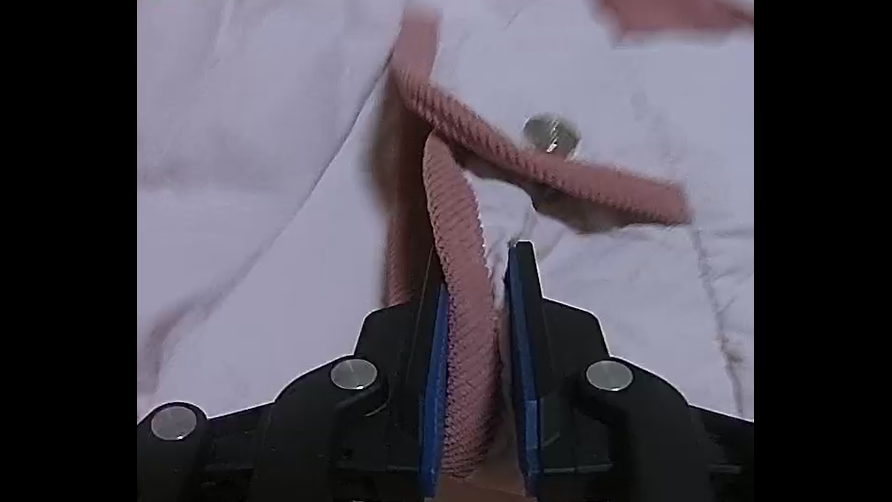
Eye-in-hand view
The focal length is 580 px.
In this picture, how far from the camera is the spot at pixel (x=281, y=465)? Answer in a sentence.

It's 69 millimetres away.

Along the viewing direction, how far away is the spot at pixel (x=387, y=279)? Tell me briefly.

Roughly 156 millimetres.

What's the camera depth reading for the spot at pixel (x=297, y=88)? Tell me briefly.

Depth: 178 millimetres.

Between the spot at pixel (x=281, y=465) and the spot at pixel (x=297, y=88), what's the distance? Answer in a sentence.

My estimate is 138 millimetres.

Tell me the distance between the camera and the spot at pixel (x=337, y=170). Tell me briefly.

Roughly 169 millimetres from the viewpoint.

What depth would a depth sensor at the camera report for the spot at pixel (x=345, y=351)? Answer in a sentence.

The spot at pixel (x=345, y=351) sits about 146 millimetres away.

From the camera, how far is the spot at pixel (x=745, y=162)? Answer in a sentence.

I'd say 168 millimetres.

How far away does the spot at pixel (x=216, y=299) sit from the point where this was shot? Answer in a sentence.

It's 147 millimetres away.

